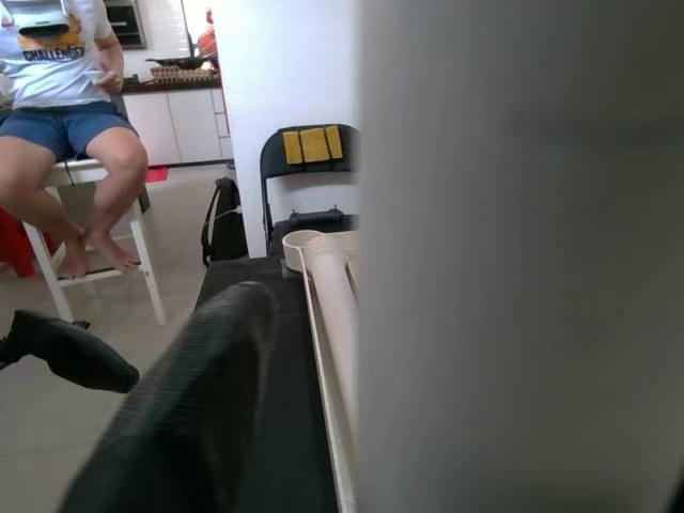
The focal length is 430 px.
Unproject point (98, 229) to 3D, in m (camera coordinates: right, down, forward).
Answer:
(-0.689, -0.073, 1.186)

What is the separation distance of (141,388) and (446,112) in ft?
0.186

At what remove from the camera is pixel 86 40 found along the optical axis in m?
1.100

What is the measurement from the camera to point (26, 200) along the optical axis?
1059 mm

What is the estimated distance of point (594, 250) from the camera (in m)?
0.045

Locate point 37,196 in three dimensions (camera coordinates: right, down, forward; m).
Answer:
(-0.783, -0.151, 1.077)

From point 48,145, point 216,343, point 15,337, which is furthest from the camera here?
point 48,145

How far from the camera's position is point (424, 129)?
0.047 m

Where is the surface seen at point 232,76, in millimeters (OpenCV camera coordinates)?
(-302, -471, 1128)

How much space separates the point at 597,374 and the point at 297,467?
0.928 ft

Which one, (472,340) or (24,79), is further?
(24,79)

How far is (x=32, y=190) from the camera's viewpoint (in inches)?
41.73

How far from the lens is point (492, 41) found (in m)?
0.044

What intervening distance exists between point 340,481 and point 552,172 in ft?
0.793

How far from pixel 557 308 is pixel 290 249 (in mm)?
510

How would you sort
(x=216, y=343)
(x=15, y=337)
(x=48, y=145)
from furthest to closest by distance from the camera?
(x=48, y=145) → (x=15, y=337) → (x=216, y=343)

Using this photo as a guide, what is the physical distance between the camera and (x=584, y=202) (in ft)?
0.144

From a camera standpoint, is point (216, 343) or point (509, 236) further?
point (216, 343)

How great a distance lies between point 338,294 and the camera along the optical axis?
0.422 meters

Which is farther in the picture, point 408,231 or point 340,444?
point 340,444

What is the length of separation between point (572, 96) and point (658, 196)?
0.013m

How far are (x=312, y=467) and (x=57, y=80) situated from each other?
48.43 inches

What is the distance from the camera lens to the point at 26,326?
0.227 metres
